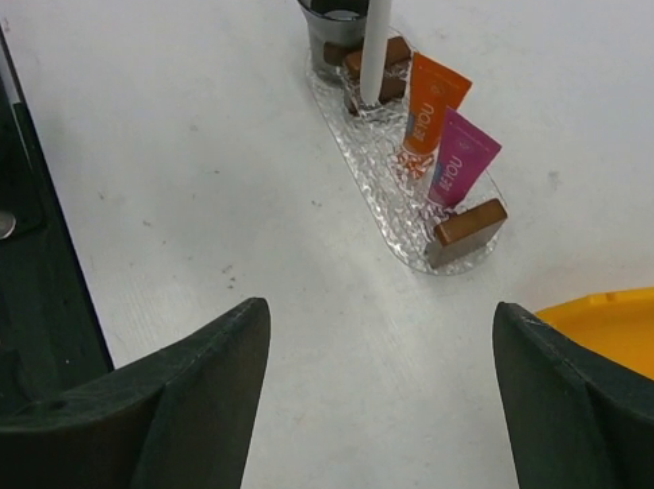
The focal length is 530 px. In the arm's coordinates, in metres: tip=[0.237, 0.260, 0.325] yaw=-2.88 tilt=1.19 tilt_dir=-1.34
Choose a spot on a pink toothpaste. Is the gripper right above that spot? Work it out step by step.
Pink toothpaste: at (468, 148)
Spot straight below the gripper: (360, 389)
Error right in the image ≈ 0.070 m
Error up in the image ≈ 0.153 m
Image right, in the arm's axes = (cos(yaw), sin(yaw)) = (cos(-2.88), sin(-2.88)) = (-0.966, -0.259)
Image up, in the arm's axes = (-sin(yaw), cos(yaw)) = (0.259, -0.966)
Move = error right × image right + error up × image up = 0.070 × (-0.966, -0.259) + 0.153 × (0.259, -0.966) = (-0.028, -0.166) m
New position = tip + move = (0.237, 0.260) + (-0.028, -0.166) = (0.209, 0.094) m
Length of the move = √((-0.028)² + (-0.166)²) = 0.168 m
Lined up (within 0.02 m)? 0.168 ≥ 0.02, so no
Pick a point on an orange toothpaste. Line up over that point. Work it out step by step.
Orange toothpaste: at (438, 88)
Spot straight below the gripper: (360, 389)
Error right in the image ≈ 0.050 m
Error up in the image ≈ 0.199 m
Image right, in the arm's axes = (cos(yaw), sin(yaw)) = (cos(-2.88), sin(-2.88)) = (-0.966, -0.259)
Image up, in the arm's axes = (-sin(yaw), cos(yaw)) = (0.259, -0.966)
Move = error right × image right + error up × image up = 0.050 × (-0.966, -0.259) + 0.199 × (0.259, -0.966) = (0.003, -0.205) m
New position = tip + move = (0.237, 0.260) + (0.003, -0.205) = (0.240, 0.055) m
Length of the move = √(0.003² + (-0.205)²) = 0.205 m
Lined up before moving (within 0.02 m)? 0.205 ≥ 0.02, so no
